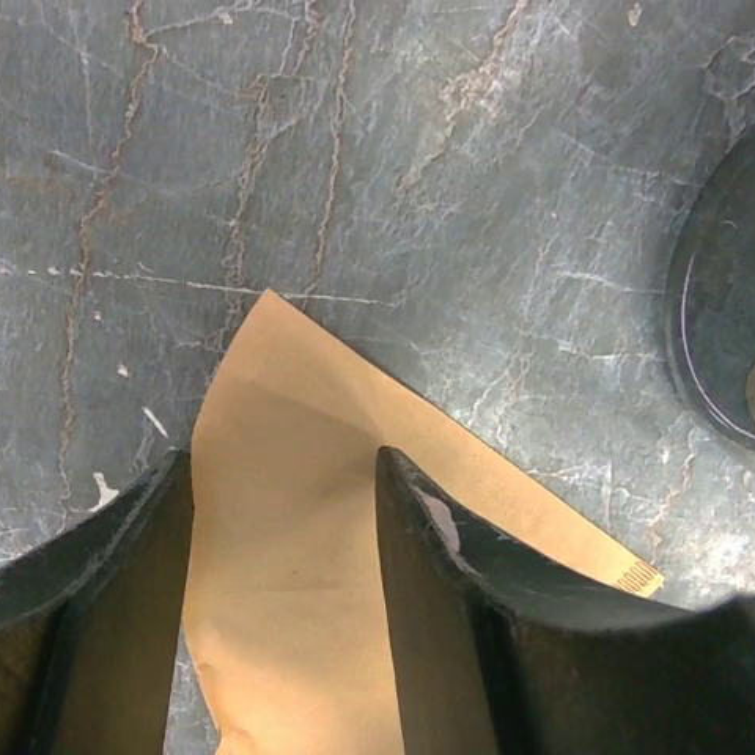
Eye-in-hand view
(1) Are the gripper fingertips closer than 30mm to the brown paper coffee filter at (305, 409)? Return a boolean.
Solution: True
